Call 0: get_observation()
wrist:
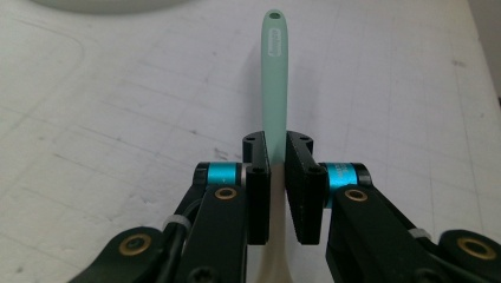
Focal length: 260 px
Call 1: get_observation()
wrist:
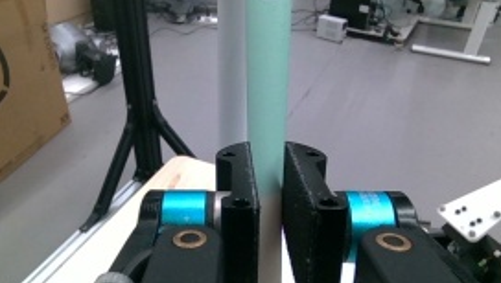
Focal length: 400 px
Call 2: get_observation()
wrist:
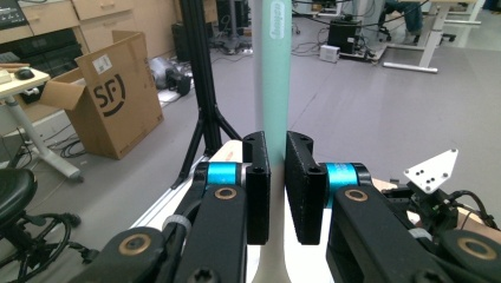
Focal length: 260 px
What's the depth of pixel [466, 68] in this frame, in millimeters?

around 2589mm

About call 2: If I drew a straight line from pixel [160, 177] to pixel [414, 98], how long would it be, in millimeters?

around 2062mm

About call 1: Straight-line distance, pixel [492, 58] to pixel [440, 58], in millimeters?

around 376mm

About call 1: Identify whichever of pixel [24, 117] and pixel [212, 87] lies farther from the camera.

pixel [212, 87]

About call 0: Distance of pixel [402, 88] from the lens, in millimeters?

around 173mm

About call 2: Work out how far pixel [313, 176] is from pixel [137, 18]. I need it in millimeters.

around 3105mm

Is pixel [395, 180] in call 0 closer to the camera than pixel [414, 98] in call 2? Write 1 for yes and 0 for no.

1

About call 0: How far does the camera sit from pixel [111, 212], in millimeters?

around 114mm

